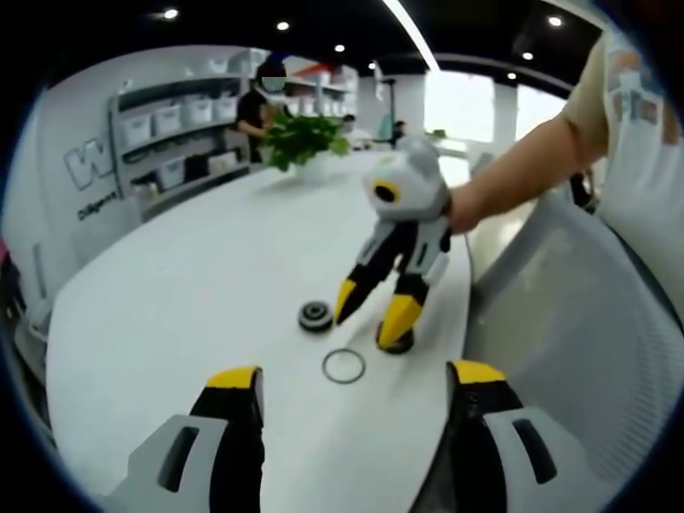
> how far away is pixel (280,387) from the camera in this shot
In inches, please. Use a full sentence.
The camera is separated from pixel (280,387) by 7.9 inches.
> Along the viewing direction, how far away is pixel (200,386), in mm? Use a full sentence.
The z-distance from the camera to pixel (200,386) is 189 millimetres.
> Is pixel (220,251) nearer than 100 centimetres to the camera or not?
yes
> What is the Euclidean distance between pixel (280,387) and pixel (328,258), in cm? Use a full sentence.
Between pixel (280,387) and pixel (328,258), the distance is 24.2 centimetres.
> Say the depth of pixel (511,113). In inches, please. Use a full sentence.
The range from the camera to pixel (511,113) is 126.9 inches.
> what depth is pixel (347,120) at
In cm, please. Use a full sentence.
Pixel (347,120) lies at roughly 245.0 centimetres from the camera.
